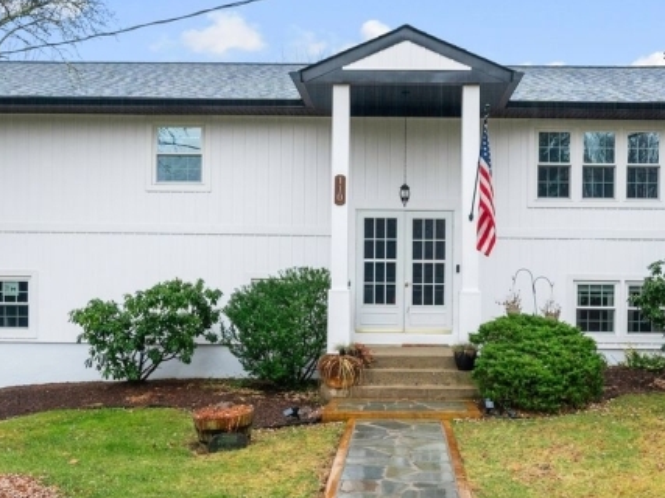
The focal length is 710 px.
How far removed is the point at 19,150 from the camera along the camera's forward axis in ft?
41.8

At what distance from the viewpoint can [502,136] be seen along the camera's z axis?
1286cm

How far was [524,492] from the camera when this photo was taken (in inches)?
243

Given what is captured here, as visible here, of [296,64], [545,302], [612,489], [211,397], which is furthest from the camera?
[296,64]

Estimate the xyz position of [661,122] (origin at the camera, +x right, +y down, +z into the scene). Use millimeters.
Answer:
(5798, -2218, 12764)

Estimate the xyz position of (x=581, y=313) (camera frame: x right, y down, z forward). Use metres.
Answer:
(4.47, 1.17, 12.69)

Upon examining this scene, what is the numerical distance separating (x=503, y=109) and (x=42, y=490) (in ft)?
31.0

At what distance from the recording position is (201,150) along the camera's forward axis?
12.8 meters

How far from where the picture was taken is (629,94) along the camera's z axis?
12.9 meters

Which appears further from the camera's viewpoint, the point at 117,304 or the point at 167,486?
the point at 117,304

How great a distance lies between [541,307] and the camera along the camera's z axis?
41.1 feet

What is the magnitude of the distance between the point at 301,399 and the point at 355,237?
3.52 metres

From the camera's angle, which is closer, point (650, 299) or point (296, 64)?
point (650, 299)

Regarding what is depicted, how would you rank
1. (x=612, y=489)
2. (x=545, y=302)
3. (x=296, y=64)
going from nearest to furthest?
1. (x=612, y=489)
2. (x=545, y=302)
3. (x=296, y=64)

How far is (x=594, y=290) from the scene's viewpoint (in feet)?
41.7

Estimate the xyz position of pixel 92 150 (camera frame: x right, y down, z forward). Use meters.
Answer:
(-4.29, -1.75, 12.77)

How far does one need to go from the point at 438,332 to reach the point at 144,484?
6.95 m

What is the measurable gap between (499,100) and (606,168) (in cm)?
257

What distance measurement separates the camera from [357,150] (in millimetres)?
12780

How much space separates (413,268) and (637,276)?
397 centimetres

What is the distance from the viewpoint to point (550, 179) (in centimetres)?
1283

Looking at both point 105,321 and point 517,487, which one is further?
point 105,321

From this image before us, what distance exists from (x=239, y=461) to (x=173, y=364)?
5.39 meters
